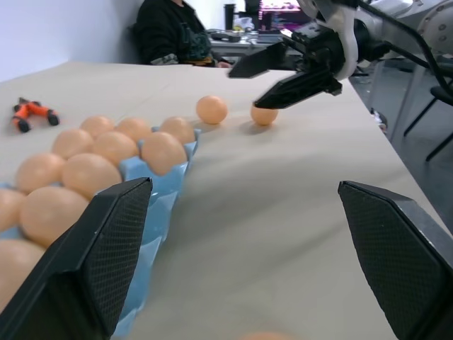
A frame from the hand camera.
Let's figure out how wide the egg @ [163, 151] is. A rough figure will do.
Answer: 4 cm
